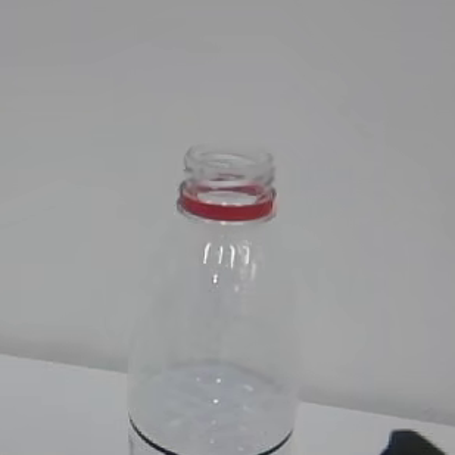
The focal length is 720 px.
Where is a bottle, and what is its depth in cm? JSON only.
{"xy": [212, 357], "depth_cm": 24.4}
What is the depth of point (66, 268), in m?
0.512
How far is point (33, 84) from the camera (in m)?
0.452
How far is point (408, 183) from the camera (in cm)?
43.4
